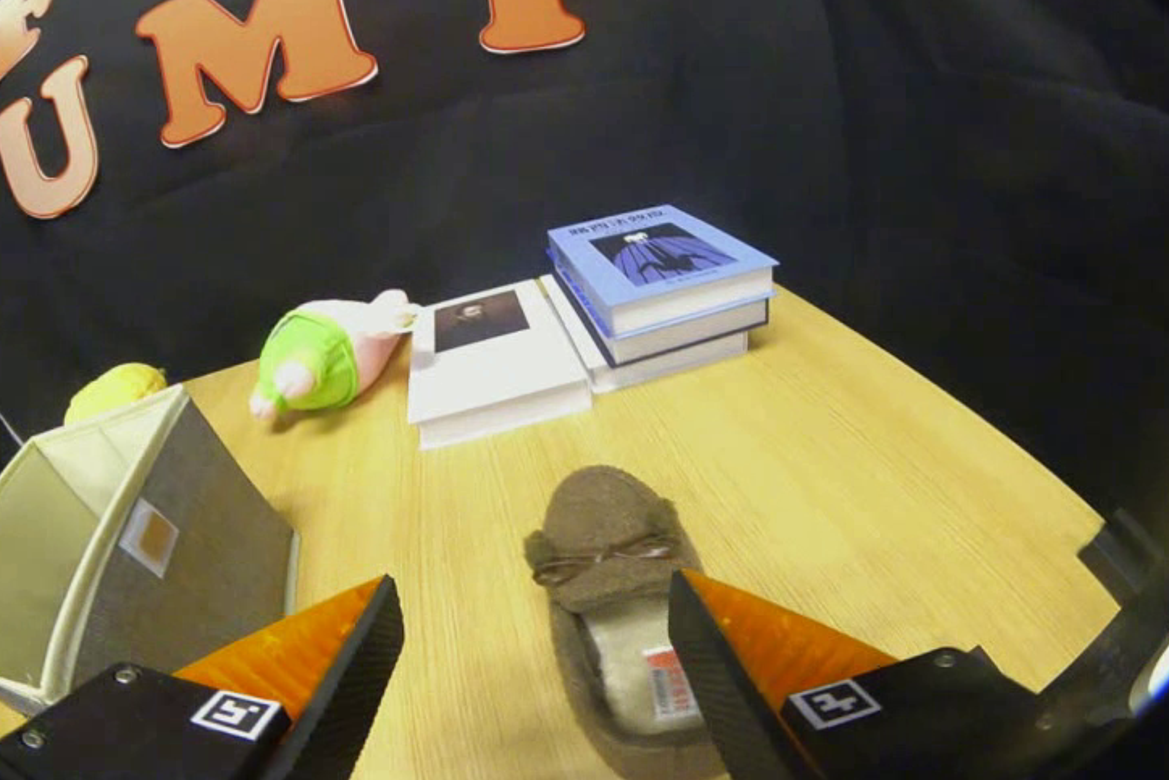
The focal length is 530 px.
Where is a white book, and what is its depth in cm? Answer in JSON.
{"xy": [499, 378], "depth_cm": 48.2}
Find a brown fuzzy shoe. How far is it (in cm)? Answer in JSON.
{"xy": [607, 548], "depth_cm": 24.5}
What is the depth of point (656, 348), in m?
0.463
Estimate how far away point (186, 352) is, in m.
0.800
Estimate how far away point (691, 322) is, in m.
0.449
